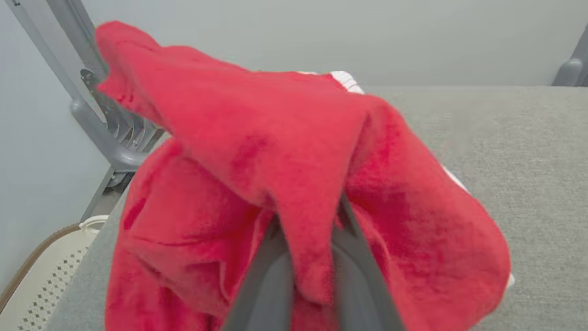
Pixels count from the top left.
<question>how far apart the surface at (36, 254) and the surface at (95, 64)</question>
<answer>About 0.409 metres</answer>
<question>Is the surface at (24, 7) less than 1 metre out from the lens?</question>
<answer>Yes</answer>
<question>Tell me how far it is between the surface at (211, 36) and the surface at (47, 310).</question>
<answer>About 0.580 metres</answer>
